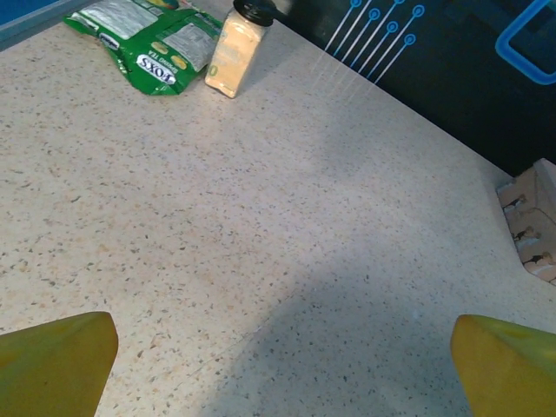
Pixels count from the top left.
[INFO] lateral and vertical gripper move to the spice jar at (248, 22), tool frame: 0.036 m to the left / 0.086 m up
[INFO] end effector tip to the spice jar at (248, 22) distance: 0.322 m
